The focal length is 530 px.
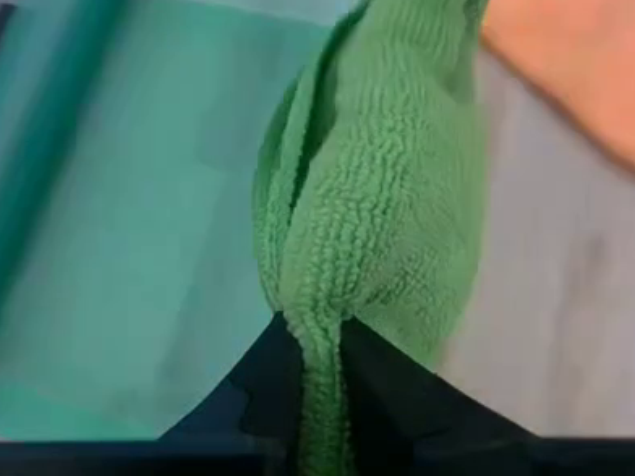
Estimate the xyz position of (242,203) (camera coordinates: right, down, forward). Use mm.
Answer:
(-39, -18, 263)

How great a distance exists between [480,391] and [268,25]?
21.7 cm

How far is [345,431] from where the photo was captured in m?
0.085

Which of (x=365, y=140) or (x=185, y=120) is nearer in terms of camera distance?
(x=365, y=140)

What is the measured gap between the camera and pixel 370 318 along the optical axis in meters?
0.109

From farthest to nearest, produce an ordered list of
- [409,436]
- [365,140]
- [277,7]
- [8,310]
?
[277,7]
[8,310]
[365,140]
[409,436]

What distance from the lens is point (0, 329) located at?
23.6cm

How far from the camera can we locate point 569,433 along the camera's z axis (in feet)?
0.795

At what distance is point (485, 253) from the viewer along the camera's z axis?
0.858 feet

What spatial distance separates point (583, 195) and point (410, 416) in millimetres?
242

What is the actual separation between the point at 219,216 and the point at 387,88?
0.153m

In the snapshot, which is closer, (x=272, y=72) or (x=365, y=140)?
(x=365, y=140)

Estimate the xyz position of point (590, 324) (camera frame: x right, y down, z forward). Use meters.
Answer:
(0.125, 0.040, 0.255)

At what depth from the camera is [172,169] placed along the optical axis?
266 mm

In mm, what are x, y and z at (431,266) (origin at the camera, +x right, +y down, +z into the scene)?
(26, 7, 127)

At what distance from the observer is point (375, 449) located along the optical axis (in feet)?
0.233

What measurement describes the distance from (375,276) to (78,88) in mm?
227

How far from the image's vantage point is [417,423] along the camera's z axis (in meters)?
0.063

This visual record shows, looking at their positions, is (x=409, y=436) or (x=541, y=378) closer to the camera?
(x=409, y=436)

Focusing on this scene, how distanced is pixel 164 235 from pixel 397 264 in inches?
6.70

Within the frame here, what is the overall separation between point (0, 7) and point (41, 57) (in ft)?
0.277

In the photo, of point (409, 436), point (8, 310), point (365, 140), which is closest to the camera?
point (409, 436)

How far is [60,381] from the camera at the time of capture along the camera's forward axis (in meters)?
0.234
